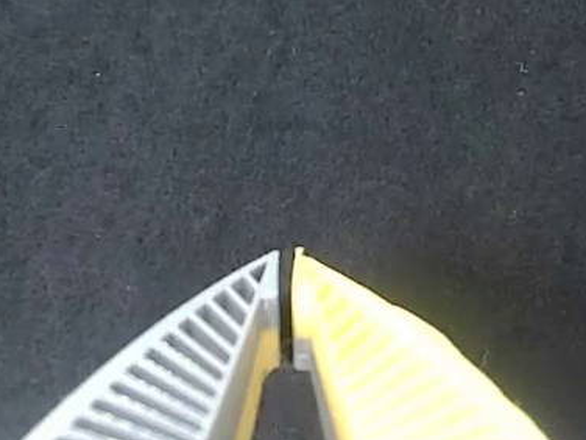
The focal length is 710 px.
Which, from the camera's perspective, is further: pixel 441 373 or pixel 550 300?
pixel 550 300

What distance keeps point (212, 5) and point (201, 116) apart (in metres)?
0.03

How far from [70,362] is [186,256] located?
0.04 m

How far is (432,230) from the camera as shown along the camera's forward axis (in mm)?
177

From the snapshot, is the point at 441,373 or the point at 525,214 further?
the point at 525,214

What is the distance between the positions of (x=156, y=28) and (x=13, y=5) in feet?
0.12

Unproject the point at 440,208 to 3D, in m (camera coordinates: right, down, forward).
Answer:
(0.037, -0.003, 0.178)

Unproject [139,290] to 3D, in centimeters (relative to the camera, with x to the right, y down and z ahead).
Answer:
(-3.7, 1.7, 17.6)

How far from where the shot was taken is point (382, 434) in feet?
0.29

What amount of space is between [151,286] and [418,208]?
0.07 metres

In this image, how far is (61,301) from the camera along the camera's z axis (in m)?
0.18

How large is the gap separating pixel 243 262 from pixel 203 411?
0.08 m

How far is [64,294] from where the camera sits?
17.6 centimetres

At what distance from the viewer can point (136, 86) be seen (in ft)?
0.59

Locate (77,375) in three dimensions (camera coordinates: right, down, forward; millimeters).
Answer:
(-51, 36, 174)

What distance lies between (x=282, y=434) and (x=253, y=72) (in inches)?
3.50

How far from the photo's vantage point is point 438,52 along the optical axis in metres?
0.18

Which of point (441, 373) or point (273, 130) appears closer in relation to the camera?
point (441, 373)

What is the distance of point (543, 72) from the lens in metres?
0.18

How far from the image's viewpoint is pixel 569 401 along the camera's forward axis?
17.4cm

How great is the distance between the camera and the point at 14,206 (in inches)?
6.99
